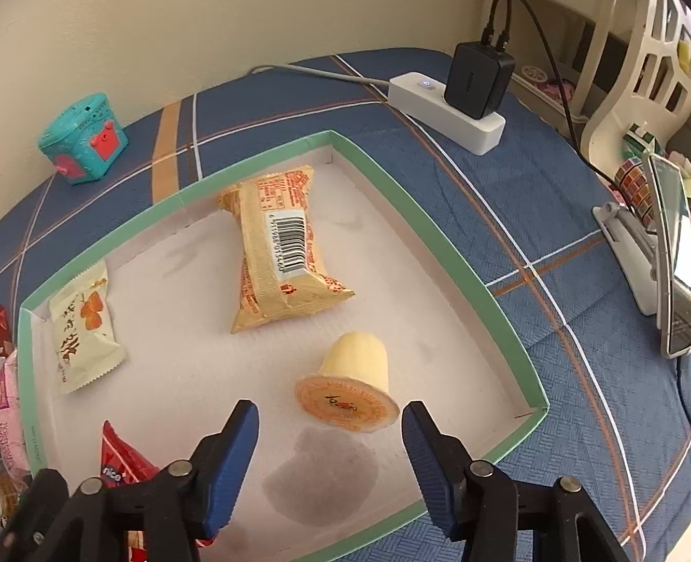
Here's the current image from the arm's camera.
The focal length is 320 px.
**I'm wondering how far the yellow jelly cup at <354, 382> is from the point at <348, 429>. Use m.**
0.045

**What's the front-to-back distance from the yellow jelly cup at <354, 382> to the cream packet at <82, 331>, relative to the camera in m?**
0.034

**Tell me the distance from the camera to the orange barcoded packet at <282, 252>. Use m.**
0.156

**For this image, determine the depth of the point at <124, 347>. Use m.**
0.171

**Are the camera and the point at <348, 429> less than 0.4 meters apart? Return a boolean.**
True

